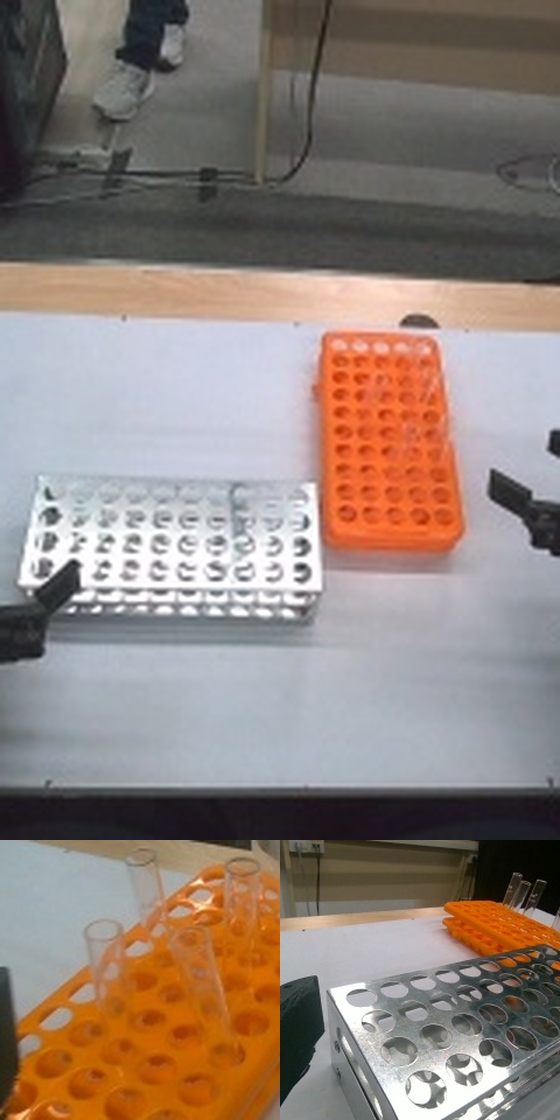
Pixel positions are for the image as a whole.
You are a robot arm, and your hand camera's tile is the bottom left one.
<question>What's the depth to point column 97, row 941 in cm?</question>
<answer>about 18.2 centimeters</answer>
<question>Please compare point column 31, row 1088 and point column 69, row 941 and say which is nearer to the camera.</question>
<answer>point column 31, row 1088</answer>
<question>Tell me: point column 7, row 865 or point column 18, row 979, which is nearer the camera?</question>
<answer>point column 18, row 979</answer>
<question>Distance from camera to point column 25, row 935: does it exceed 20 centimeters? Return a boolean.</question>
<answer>true</answer>
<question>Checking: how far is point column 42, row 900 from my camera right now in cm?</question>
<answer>about 45.8 centimeters</answer>
